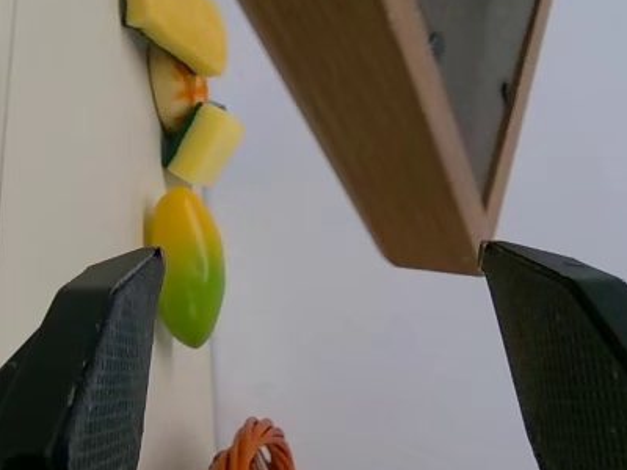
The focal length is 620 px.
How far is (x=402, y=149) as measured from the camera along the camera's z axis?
111 mm

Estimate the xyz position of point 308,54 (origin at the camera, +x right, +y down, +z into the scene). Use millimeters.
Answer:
(-1, -29, 98)

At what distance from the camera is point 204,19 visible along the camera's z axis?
0.461 m

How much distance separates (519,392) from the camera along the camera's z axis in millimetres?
98

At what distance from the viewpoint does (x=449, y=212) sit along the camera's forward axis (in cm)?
12.1

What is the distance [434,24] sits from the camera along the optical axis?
107 millimetres

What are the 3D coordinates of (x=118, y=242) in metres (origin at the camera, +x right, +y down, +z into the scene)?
(-0.124, 0.005, 0.385)

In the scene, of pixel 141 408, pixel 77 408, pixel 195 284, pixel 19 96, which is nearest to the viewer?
pixel 77 408

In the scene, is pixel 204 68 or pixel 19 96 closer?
pixel 19 96

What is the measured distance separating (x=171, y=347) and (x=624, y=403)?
44.8 cm

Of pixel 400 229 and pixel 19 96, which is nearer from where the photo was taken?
pixel 400 229

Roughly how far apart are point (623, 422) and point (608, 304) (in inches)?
0.54

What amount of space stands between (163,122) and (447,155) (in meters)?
0.407

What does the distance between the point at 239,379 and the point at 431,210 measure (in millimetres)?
505

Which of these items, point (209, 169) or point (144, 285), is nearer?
point (144, 285)

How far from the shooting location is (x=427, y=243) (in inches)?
5.19

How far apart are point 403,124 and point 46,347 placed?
0.220ft

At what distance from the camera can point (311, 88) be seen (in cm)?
10.4

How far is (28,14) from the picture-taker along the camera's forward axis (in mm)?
291

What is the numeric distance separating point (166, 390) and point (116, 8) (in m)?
0.284

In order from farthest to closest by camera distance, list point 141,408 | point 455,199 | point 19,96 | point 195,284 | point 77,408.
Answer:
point 195,284 → point 19,96 → point 455,199 → point 141,408 → point 77,408

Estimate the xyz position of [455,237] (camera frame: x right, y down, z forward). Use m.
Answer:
(0.028, 0.000, 0.127)

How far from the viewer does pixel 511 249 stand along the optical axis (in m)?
0.100
